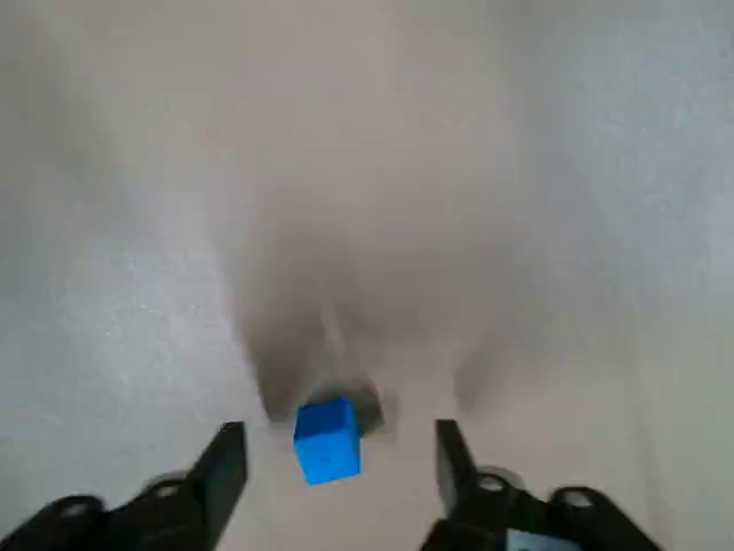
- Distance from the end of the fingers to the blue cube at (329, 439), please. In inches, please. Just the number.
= 0.4
